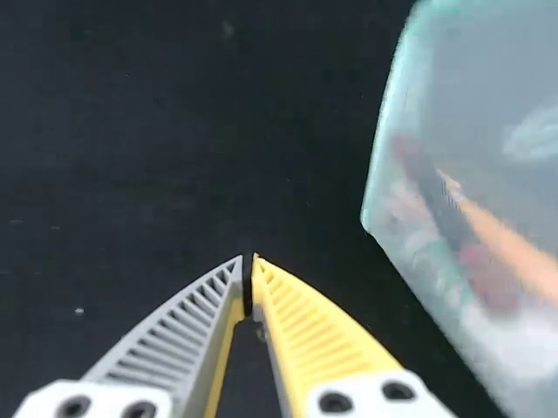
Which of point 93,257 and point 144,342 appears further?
point 93,257

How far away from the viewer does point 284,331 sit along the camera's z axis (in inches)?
3.78

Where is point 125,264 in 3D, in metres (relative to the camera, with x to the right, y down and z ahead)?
(-0.088, 0.037, 0.244)

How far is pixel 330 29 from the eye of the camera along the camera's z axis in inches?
10.99

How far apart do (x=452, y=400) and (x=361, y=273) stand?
8.7cm

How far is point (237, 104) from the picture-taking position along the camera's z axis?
0.267 metres

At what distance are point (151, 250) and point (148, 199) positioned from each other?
0.106 ft

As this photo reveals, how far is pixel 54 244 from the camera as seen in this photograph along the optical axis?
247 mm

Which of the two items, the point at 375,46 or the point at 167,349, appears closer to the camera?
the point at 167,349

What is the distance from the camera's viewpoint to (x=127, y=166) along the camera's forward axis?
0.258 metres

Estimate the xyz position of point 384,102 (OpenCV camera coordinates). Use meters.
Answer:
(0.077, -0.067, 0.264)

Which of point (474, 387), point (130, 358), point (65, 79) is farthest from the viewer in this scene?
point (65, 79)

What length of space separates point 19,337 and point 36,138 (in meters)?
0.125

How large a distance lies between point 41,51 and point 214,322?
265mm

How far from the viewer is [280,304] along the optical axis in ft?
0.352

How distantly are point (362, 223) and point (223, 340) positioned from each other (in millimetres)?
164

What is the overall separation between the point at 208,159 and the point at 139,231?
0.063 meters

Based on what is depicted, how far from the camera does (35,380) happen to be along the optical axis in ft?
0.752

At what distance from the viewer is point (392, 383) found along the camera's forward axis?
0.074 metres

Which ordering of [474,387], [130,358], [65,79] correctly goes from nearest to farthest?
[130,358] < [474,387] < [65,79]

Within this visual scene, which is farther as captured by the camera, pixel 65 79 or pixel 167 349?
pixel 65 79

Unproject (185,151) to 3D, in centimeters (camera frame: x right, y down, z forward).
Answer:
(-5.5, -3.4, 26.0)

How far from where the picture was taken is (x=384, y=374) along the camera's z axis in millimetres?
76
